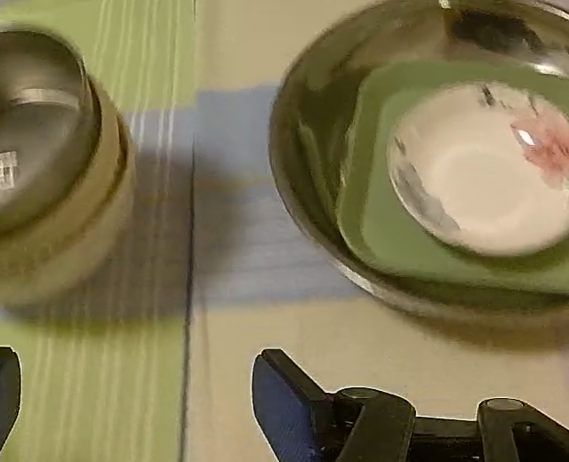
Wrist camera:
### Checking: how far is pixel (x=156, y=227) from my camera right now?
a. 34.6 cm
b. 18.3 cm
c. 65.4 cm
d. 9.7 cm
a. 34.6 cm

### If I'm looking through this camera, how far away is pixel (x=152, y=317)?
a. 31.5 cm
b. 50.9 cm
a. 31.5 cm

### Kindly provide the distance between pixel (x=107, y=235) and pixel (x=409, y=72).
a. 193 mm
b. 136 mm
a. 193 mm

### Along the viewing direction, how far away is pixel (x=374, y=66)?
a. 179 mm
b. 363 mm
b. 363 mm

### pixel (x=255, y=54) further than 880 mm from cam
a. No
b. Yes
a. No

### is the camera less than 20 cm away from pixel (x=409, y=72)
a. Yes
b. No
b. No

